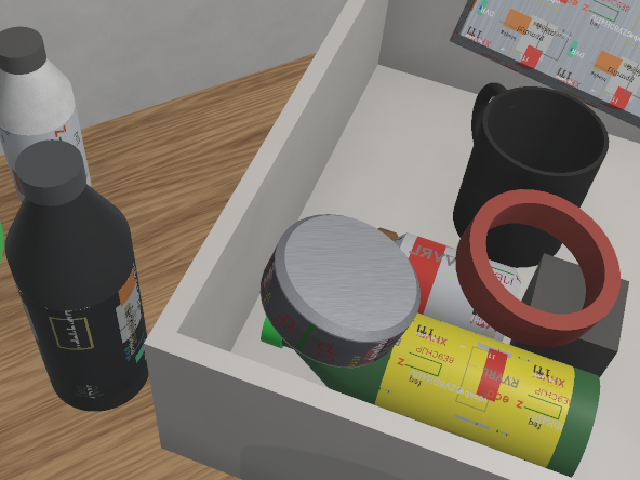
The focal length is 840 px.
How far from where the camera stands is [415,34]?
69.4 cm

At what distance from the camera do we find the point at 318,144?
0.597m

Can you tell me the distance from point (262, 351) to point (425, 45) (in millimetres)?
308

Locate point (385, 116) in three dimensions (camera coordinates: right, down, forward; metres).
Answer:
(0.054, -0.102, 0.691)

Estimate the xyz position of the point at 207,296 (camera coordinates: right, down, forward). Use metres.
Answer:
(-0.060, 0.030, 0.445)

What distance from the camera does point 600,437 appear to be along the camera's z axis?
20.68 inches

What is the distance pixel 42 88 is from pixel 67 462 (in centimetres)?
23.0

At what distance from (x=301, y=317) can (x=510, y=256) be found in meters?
0.221

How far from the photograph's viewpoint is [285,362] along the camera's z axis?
1.775ft

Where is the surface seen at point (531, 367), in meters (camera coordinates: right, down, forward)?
(0.120, 0.072, 0.476)

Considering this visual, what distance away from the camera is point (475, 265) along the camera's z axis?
48.3cm

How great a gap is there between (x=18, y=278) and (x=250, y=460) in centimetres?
16.0

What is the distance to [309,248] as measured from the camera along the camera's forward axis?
1.485 ft

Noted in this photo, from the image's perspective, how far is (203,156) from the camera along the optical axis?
0.652 metres

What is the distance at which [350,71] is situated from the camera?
62.5 centimetres

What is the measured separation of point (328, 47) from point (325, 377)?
219mm

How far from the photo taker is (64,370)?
1.562 ft
